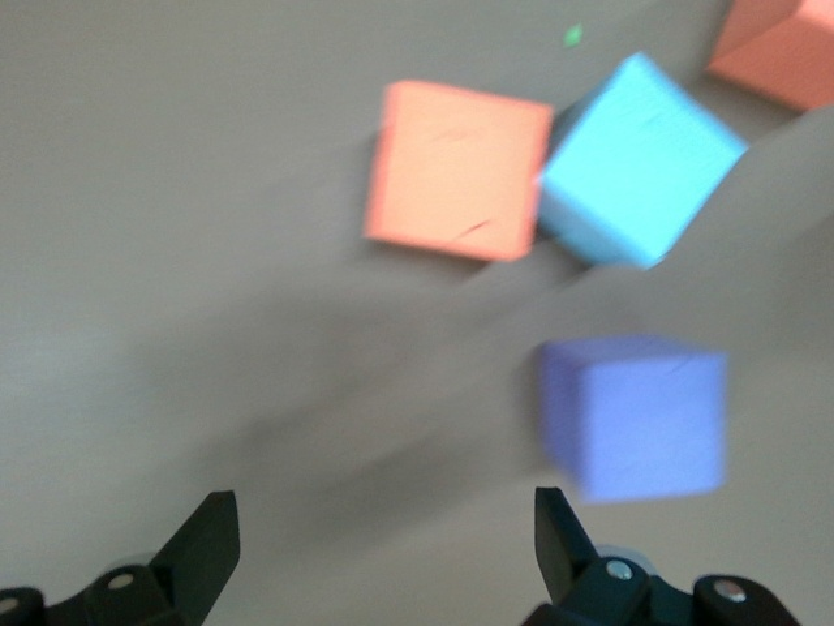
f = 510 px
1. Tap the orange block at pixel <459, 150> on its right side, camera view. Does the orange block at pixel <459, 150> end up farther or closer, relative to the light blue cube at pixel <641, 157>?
farther
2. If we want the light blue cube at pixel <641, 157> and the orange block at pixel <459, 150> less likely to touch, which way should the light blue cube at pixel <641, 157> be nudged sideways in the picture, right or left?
right
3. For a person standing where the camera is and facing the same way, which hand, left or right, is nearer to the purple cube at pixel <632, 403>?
right
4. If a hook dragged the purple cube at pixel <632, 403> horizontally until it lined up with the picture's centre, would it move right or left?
left
